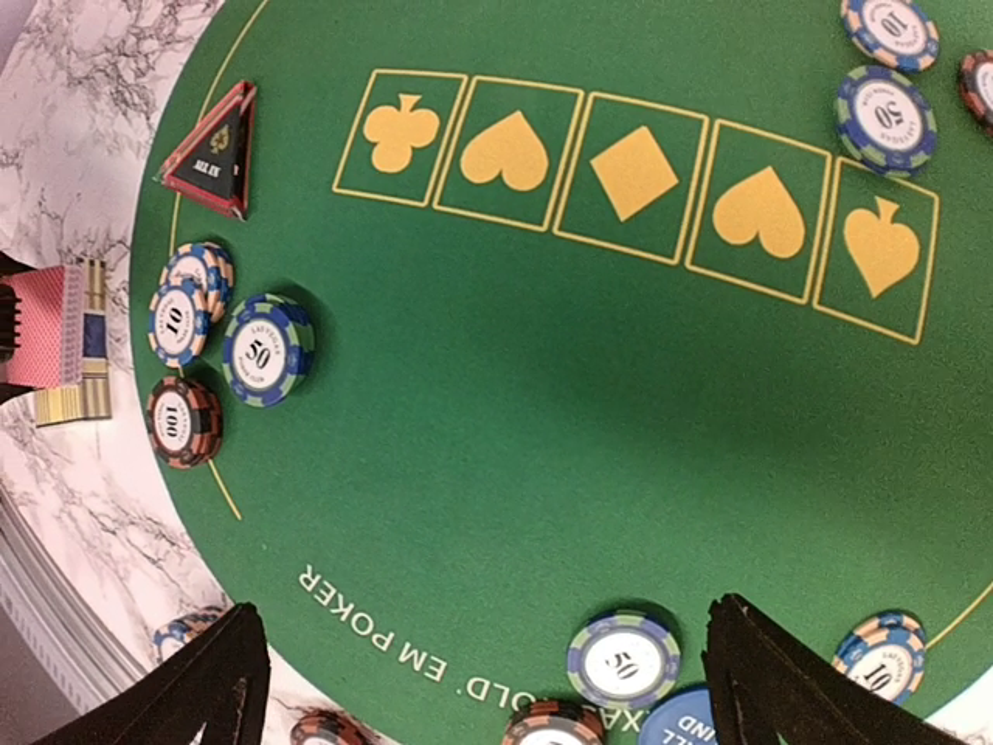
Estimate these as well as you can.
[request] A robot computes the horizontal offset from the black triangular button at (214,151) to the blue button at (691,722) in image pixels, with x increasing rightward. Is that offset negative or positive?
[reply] positive
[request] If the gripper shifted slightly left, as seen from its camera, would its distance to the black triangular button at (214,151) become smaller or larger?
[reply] smaller
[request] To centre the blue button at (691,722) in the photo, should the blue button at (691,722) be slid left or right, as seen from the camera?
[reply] left
